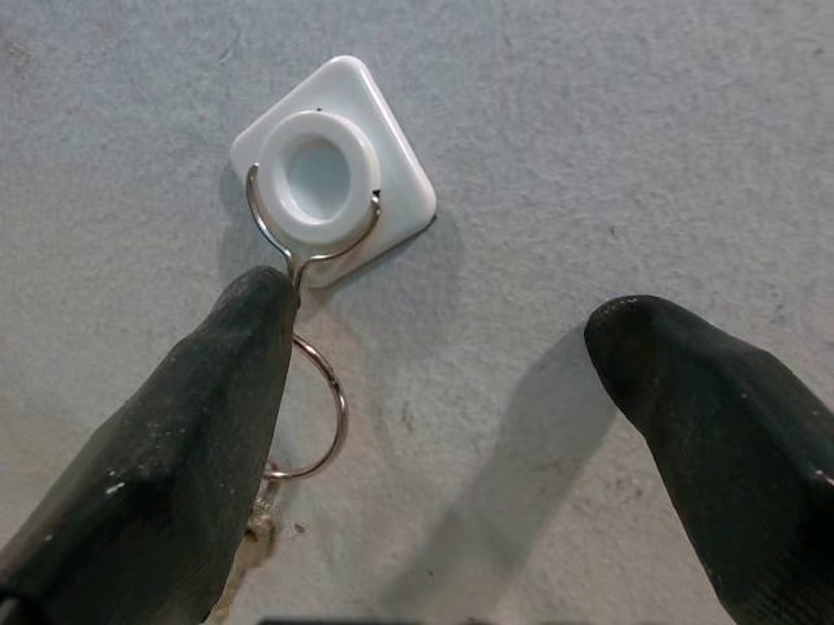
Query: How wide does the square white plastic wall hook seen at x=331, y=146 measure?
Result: Probably around 0.035 metres.
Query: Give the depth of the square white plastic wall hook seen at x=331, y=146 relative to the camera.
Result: It's about 0.113 metres away.
